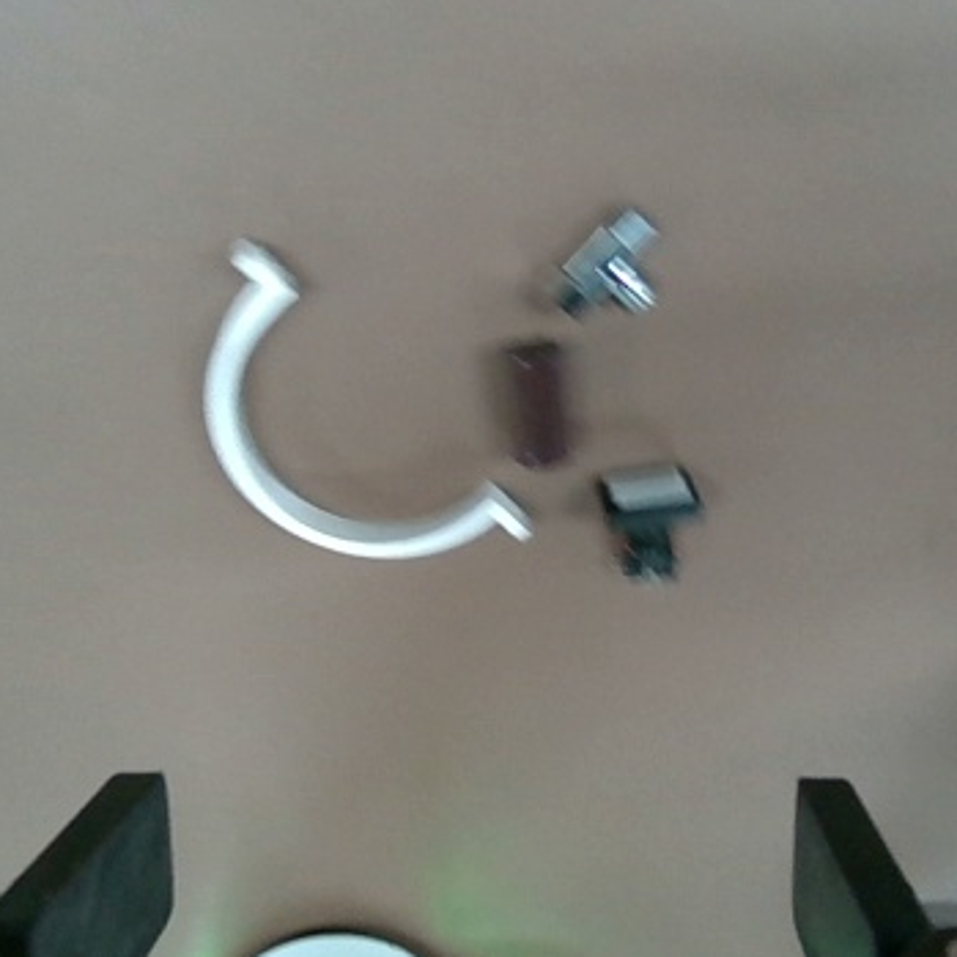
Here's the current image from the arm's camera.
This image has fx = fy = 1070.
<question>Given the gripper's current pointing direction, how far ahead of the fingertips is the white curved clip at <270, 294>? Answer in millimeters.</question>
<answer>346 millimeters more.</answer>
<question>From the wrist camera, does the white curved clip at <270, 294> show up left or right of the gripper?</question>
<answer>Easy: left.</answer>
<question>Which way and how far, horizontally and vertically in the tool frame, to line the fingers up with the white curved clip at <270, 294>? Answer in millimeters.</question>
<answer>The gripper should go 121 millimeters to the left and 99 millimeters up.</answer>
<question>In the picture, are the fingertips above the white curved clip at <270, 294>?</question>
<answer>No.</answer>
